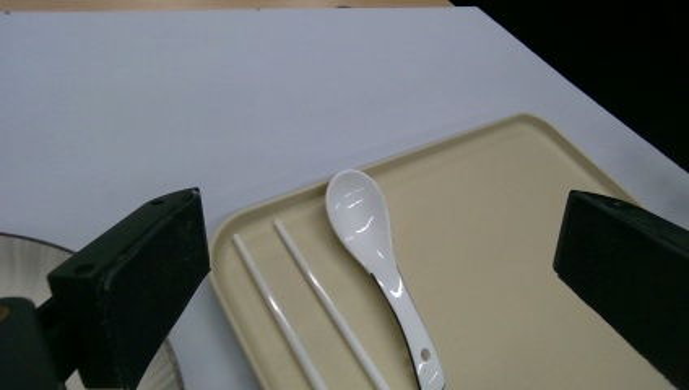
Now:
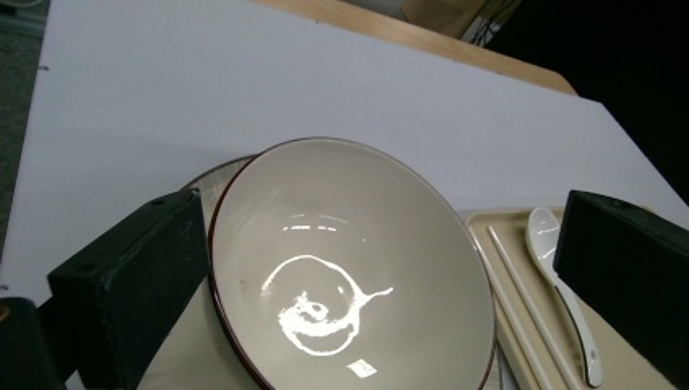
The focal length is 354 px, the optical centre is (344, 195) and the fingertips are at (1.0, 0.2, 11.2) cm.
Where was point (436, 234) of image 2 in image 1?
out of view
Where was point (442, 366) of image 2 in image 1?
out of view
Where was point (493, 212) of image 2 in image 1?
[278, 198]
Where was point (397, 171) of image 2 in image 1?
out of view
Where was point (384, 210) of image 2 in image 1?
out of view
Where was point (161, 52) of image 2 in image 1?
out of view
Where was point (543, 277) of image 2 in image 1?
[359, 264]
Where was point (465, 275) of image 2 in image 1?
out of view
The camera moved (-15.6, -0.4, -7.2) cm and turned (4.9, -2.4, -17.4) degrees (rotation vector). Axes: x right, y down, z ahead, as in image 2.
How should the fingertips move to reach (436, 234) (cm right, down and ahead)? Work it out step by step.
Same point in image 1: out of view, so can't triangulate
Estimated depth ≈ 16.9 cm
Right of the camera = (x − centre x) × depth / focal length = (436 − 344) × 16.9 / 354 = 4.4 cm
Down from the camera = (y − centre y) × depth / focal length = (234 − 195) × 16.9 / 354 = 1.9 cm
From the fingertips = (right, down, depth) − fingertips = (4.4, 1.9, 16.9) − (1.0, 0.2, 11.2) = (3.4, 1.7, 5.7) cm
Between the fingers? no
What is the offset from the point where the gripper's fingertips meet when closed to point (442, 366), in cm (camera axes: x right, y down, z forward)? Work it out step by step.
Same point in image 1: out of view, so can't triangulate
Estimated depth ≈ 14.1 cm
Right of the camera = (x − centre x) × depth / focal length = (442 − 344) × 14.1 / 354 = 3.9 cm
Down from the camera = (y − centre y) × depth / focal length = (366 − 195) × 14.1 / 354 = 6.8 cm
From the fingertips = (right, down, depth) − fingertips = (3.9, 6.8, 14.1) − (1.0, 0.2, 11.2) = (2.9, 6.6, 2.9) cm
Between the fingers? no
